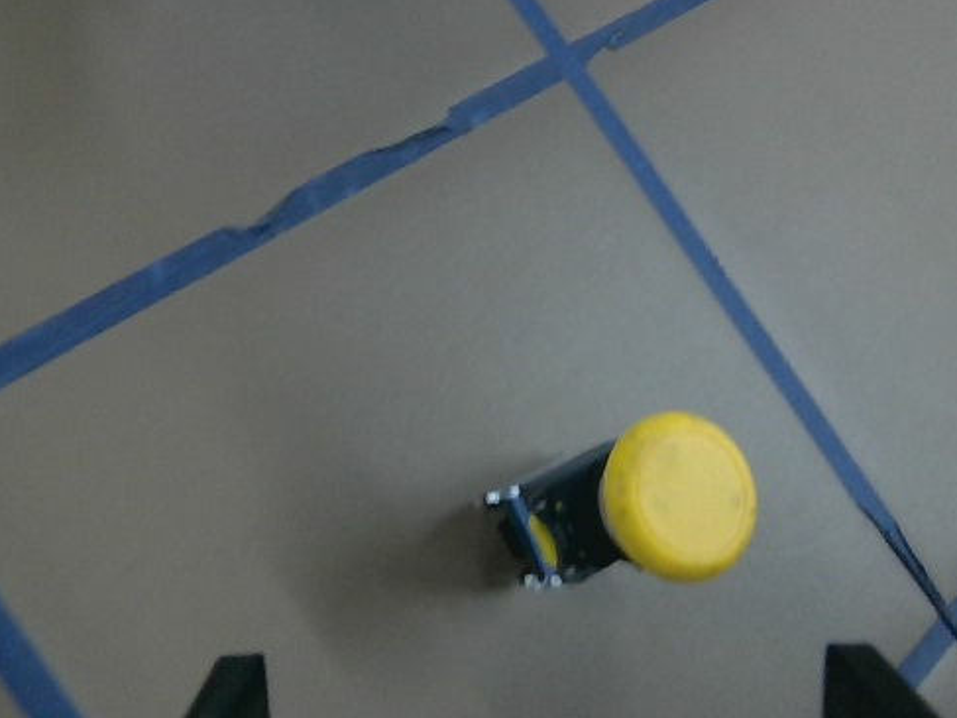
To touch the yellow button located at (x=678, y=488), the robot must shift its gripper 0.034 meters right, 0.020 meters up and 0.045 meters forward.
